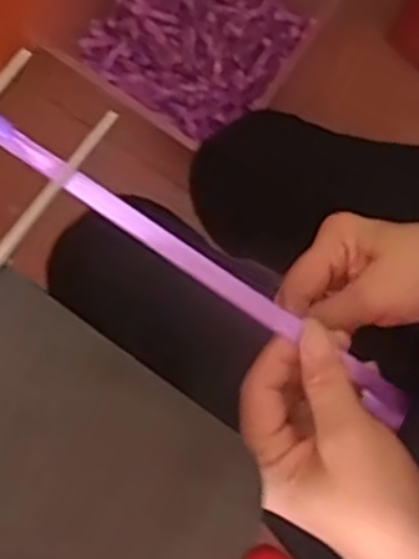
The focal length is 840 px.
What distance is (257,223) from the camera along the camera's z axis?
0.805 meters

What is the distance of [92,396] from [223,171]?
46.9cm

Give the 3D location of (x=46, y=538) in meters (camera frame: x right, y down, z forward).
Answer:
(-0.064, 0.102, 0.341)

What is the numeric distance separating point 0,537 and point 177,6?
2.986 feet

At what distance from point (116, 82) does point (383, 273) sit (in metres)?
0.734

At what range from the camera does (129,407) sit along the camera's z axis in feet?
1.148

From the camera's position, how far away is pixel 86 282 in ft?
2.092

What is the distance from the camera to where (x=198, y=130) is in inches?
43.63

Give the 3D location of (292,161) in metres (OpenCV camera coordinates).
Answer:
(0.080, -0.114, 0.799)

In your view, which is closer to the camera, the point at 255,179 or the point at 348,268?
the point at 348,268

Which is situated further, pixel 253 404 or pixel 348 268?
pixel 348 268

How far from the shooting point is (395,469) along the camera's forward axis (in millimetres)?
365

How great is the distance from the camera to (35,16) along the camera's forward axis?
3.504ft

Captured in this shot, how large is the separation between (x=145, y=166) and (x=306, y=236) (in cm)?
39.1

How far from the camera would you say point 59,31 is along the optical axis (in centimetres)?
113.4

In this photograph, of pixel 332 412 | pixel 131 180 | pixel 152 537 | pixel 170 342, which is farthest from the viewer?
pixel 131 180

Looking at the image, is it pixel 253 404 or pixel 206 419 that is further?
pixel 253 404

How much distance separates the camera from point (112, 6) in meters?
1.163

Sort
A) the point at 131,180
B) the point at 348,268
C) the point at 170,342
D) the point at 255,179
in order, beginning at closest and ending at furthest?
the point at 348,268 < the point at 170,342 < the point at 255,179 < the point at 131,180

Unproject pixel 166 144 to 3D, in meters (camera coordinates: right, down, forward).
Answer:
(-0.058, -0.185, 1.142)

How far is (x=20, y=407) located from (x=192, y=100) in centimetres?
80.9

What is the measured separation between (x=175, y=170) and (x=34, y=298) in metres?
0.808

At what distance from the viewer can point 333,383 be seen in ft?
1.263
